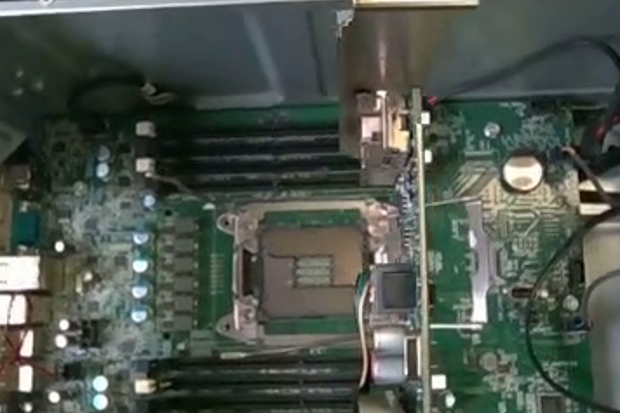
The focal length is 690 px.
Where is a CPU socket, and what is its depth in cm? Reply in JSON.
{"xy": [302, 251], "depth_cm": 36.8}
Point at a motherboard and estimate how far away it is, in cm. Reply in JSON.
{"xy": [213, 243], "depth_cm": 37.3}
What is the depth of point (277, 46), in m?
0.290
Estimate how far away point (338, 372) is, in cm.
35.6
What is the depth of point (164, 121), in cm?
37.7
